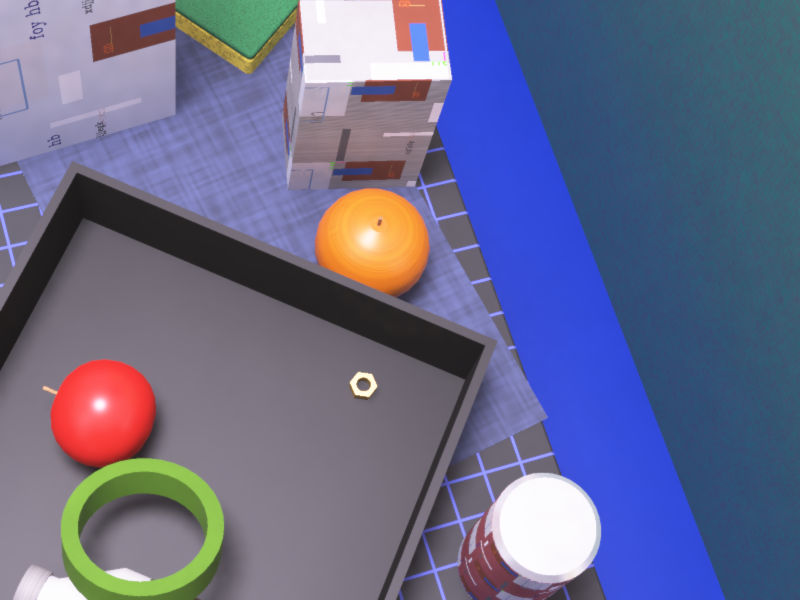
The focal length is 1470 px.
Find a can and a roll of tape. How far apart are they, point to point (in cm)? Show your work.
Can: pixel (530, 540), depth: about 85.6 cm
Roll of tape: pixel (140, 483), depth: about 90.2 cm
Difference in the image plane: about 23.8 cm
Depth difference = 90.2 - 85.6 = 4.6 cm
Distance = sqrt(difference in the image plane^2 + depth difference^2) = sqrt(23.8^2 + 4.6^2) = 24.2 cm
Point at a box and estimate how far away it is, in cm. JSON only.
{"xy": [363, 92], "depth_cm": 92.4}
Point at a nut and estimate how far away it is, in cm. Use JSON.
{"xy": [368, 380], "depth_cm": 99.7}
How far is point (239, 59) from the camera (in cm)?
106.5
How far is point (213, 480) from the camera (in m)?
0.963
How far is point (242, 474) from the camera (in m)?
0.967
